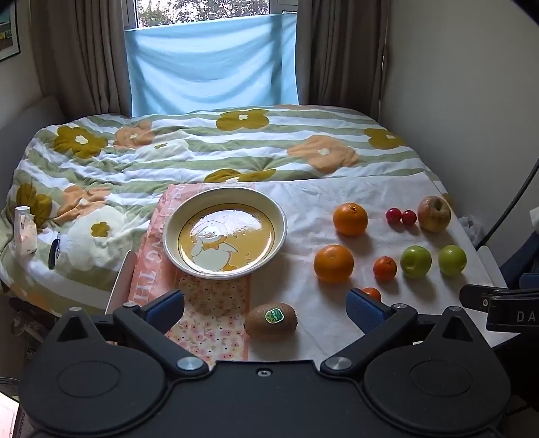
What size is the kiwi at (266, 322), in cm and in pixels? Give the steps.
True size: about 6.4 cm
Edge pixels: (244, 326), (296, 318)
Size in the image = sqrt((296 - 244)^2 + (326 - 318)^2) = 53 px
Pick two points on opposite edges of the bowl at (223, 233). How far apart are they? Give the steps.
True size: about 19.6 cm
Edge pixels: (163, 244), (286, 221)
Size in the image = sqrt((286 - 163)^2 + (244 - 221)^2) = 125 px
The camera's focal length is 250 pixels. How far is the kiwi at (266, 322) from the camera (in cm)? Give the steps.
Distance = focal length * true size / size in the image = 250 * 6.4 / 53 = 30.2 cm
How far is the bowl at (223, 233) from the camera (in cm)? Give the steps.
Distance = focal length * true size / size in the image = 250 * 19.6 / 125 = 39.2 cm
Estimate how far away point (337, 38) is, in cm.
109.3
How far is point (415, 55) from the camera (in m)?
0.87
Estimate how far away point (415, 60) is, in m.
0.89
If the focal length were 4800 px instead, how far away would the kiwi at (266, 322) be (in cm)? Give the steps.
Distance = focal length * true size / size in the image = 4800 * 6.4 / 53 = 579.6 cm
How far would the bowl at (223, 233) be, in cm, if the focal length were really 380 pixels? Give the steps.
Distance = focal length * true size / size in the image = 380 * 19.6 / 125 = 59.6 cm
